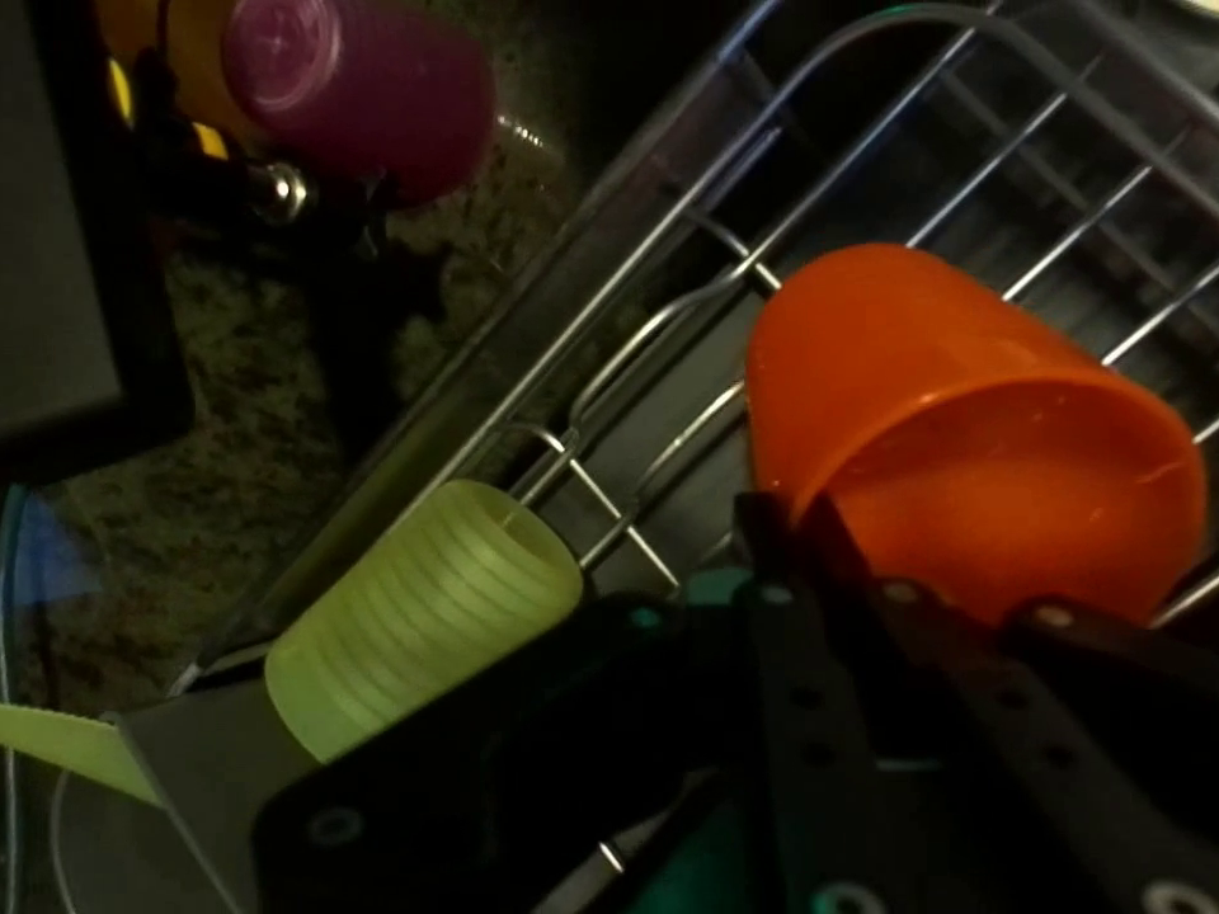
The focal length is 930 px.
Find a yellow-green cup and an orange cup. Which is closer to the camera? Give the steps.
Yellow-green cup: at (464, 582), depth ≈ 27.7 cm
Orange cup: at (1005, 465), depth ≈ 19.3 cm
Comparison: 19.3 < 27.7
Closer to the camera: orange cup
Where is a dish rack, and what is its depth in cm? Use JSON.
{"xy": [1112, 239], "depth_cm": 26.3}
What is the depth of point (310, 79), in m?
0.32
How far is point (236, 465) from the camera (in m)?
0.45
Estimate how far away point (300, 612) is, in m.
0.31
